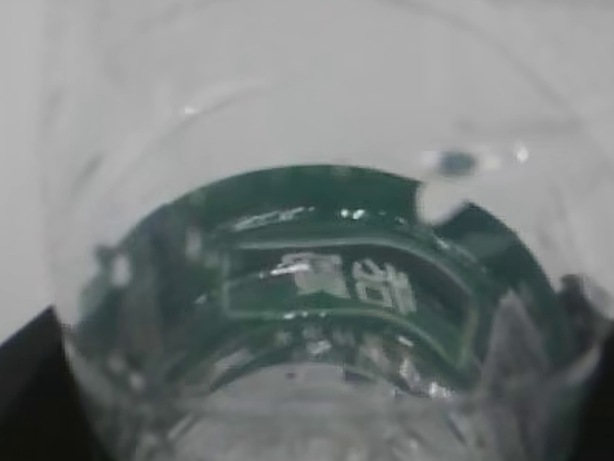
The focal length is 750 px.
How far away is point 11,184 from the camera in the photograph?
9.64 inches

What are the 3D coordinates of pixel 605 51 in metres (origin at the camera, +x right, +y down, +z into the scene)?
(0.132, -0.079, 0.324)

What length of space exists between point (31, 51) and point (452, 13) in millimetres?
186

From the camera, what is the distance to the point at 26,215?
0.233m

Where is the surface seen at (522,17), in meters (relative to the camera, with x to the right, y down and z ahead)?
(0.101, -0.099, 0.344)

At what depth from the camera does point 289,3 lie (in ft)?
1.124

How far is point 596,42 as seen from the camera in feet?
1.077

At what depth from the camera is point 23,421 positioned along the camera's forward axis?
0.287ft

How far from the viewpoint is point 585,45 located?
329 mm

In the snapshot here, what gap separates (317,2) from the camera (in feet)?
1.128

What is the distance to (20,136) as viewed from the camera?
0.264 m

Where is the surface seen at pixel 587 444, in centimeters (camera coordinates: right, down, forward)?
(3.7, 2.8, 10.3)

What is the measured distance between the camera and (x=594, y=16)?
33.9cm
